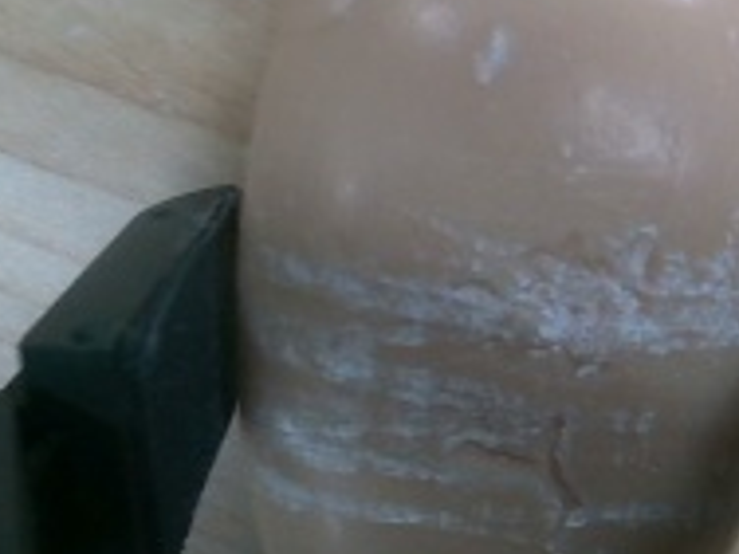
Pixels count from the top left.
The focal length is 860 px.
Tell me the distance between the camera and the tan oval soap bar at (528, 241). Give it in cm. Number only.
6.6
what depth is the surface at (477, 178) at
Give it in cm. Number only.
6.6
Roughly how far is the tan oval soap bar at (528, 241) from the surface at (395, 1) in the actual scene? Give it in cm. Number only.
2.2
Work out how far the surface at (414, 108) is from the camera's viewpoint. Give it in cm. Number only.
6.6
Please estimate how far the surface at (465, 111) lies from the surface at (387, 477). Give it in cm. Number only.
3.3
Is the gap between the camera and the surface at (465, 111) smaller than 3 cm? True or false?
False.
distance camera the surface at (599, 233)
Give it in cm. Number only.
6.6
